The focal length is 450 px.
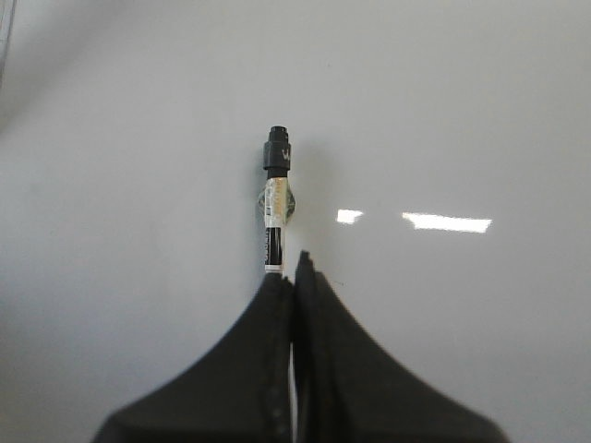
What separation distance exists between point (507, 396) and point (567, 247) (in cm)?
12.5

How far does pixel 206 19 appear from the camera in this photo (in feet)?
1.295

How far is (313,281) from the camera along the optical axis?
111 millimetres

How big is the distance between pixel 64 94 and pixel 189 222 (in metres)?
0.154

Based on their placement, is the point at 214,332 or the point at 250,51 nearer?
the point at 214,332

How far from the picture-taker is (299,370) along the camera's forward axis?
0.350 ft

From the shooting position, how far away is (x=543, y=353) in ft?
1.159

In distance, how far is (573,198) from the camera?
1.208 feet

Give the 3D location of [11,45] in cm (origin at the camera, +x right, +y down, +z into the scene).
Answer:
(-24.3, -13.3, 39.0)

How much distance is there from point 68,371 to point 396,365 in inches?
14.03

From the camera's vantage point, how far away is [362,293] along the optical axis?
362 millimetres

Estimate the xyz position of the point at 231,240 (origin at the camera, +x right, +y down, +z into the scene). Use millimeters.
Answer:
(-53, 32, 369)

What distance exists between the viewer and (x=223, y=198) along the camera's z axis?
374mm

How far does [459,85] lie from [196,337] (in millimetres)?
299

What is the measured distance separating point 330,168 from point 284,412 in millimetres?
314

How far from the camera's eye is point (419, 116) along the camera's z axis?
381 mm

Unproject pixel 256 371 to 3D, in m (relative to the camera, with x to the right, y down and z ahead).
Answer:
(-0.006, 0.027, 0.073)

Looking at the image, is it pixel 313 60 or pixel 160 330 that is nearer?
pixel 160 330

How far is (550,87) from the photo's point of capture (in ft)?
1.252

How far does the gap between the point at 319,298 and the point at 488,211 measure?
30.4cm
